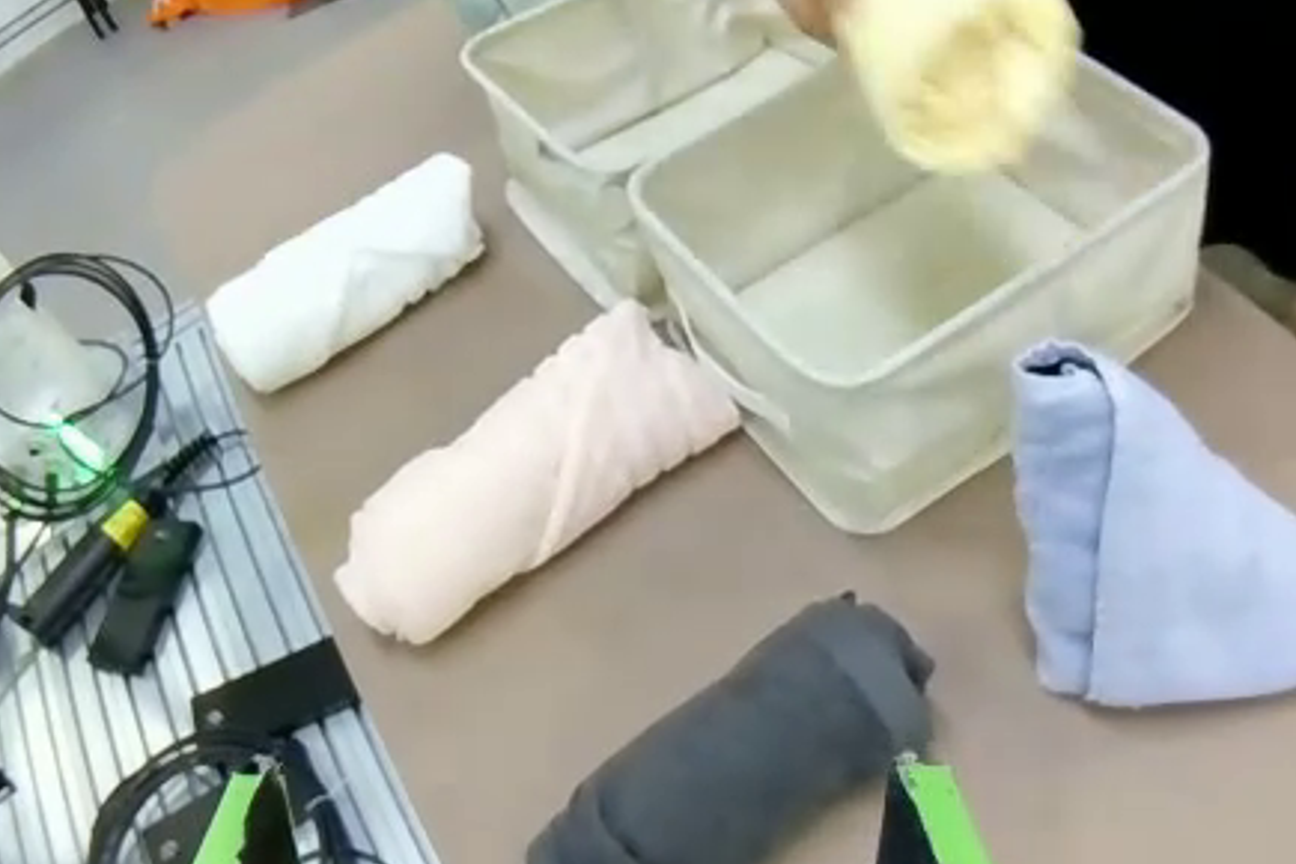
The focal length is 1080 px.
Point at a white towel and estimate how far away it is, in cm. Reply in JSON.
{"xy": [364, 263], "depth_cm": 74.7}
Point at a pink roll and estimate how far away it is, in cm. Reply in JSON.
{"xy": [615, 406], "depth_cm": 60.6}
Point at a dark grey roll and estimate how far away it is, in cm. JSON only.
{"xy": [653, 838], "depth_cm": 44.9}
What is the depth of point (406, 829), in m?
0.715
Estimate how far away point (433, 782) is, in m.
0.571
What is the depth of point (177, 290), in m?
2.397
